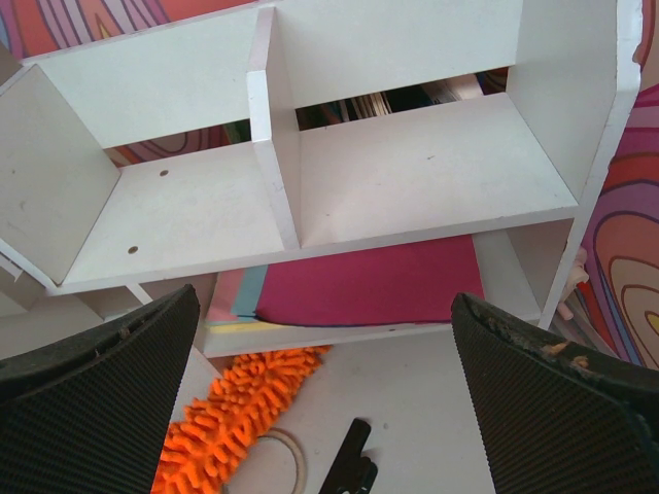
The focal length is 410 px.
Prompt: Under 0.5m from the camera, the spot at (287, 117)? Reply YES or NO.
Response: YES.

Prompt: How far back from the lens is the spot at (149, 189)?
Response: Approx. 36.4cm.

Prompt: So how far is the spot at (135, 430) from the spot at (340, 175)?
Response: Approx. 24.8cm.

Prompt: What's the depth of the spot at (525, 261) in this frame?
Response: Approx. 36.8cm.

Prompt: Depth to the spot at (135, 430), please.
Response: Approx. 10.3cm.

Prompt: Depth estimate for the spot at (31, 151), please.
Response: Approx. 29.6cm.

